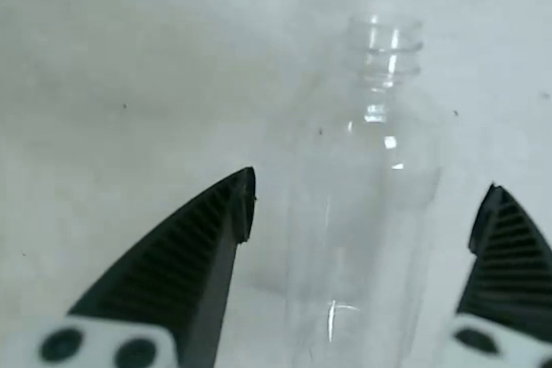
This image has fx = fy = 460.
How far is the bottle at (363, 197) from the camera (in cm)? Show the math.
True span ≈ 4.9 cm
Endpoints: (290, 195), (431, 200)
Apparent span = √((431 − 290)² + (200 − 195)²) = 141 px
Depth = focal length × true span / apparent span = 460 × 4.9 / 141 = 16.0 cm
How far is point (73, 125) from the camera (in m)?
0.153
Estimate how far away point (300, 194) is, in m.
0.158
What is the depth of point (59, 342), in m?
0.073
